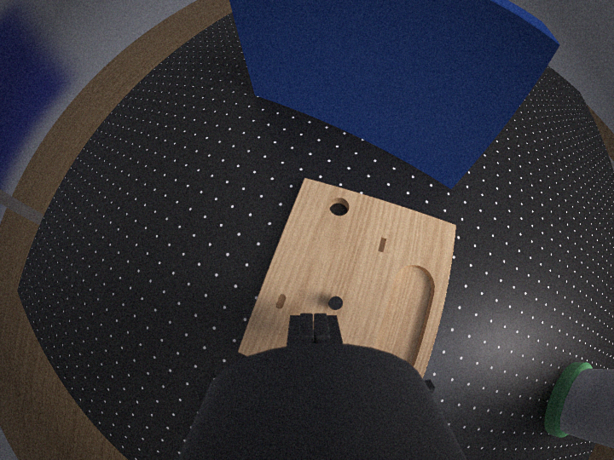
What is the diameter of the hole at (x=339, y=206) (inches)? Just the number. 0.6
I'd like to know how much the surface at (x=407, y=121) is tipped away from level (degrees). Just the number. 90
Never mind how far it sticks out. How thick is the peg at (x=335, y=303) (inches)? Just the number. 0.4
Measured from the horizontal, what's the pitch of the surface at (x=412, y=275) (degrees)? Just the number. 0
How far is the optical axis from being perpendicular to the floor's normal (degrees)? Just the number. 70
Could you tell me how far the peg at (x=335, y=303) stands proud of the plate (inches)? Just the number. 0.4
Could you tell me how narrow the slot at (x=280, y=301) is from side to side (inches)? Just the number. 0.2
